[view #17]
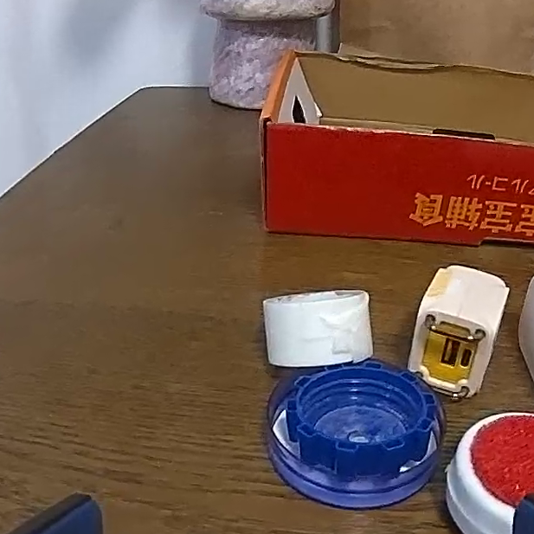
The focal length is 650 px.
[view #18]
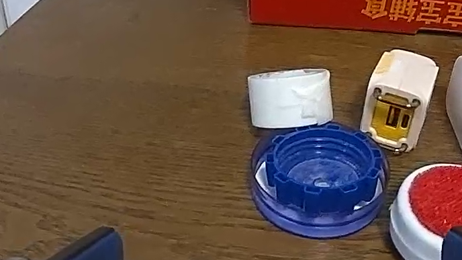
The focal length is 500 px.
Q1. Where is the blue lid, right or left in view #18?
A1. right

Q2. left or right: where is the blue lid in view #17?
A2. right

